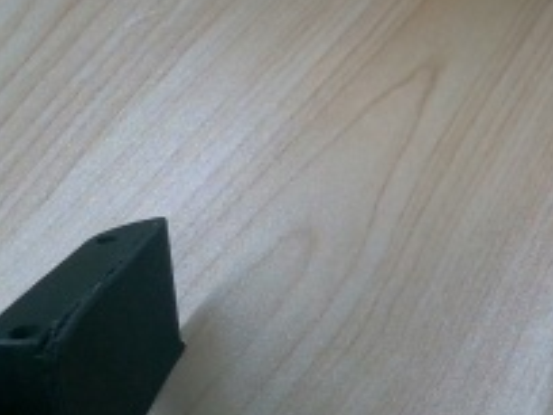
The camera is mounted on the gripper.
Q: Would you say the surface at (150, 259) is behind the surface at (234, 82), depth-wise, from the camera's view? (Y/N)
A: N.
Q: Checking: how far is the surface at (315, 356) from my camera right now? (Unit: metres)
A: 0.100 meters.
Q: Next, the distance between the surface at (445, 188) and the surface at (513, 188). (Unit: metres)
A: 0.013 meters.
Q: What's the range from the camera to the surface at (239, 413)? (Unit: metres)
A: 0.097 meters.
